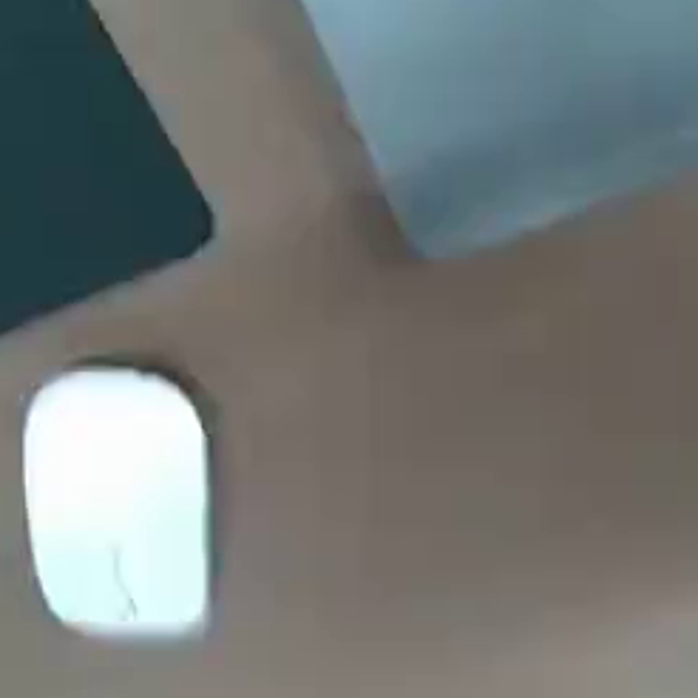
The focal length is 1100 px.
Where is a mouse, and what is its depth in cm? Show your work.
Position in the image: (120, 503)
Edge pixels: (24, 503), (211, 503)
Apparent size = 211 - 24 = 187 px
Real size ≈ 6.3 cm
Depth = focal length · real size / apparent size = 1100 · 6.3 / 187 = 37.1 cm
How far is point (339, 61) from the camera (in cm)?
29.8
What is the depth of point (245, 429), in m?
0.37
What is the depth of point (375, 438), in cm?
37.4
